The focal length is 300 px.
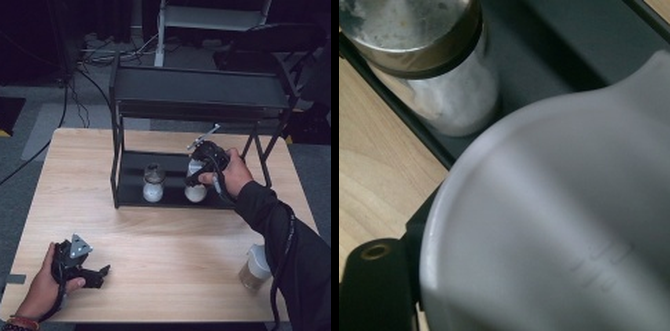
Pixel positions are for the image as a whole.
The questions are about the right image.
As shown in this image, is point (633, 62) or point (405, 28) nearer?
point (405, 28)

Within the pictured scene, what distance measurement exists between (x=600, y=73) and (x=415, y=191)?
19.9 centimetres

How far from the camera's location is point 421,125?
0.270 metres

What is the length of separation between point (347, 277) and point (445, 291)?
0.066 ft

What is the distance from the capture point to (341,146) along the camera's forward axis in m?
0.281

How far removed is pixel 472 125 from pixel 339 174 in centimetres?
12.6

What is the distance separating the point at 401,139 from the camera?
279 mm

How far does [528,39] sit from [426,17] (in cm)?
16.9

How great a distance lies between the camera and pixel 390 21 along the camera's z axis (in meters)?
0.138

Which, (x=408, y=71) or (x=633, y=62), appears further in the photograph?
(x=633, y=62)

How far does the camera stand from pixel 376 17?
0.453 feet

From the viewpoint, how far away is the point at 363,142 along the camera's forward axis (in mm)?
280

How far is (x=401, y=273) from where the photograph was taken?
2.65 inches

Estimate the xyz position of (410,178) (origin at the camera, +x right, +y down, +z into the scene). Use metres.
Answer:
(-0.080, 0.011, 0.270)

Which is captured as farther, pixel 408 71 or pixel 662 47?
pixel 662 47

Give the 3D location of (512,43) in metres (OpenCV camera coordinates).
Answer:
(0.008, -0.117, 0.287)

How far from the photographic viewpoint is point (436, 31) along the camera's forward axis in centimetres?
13.9

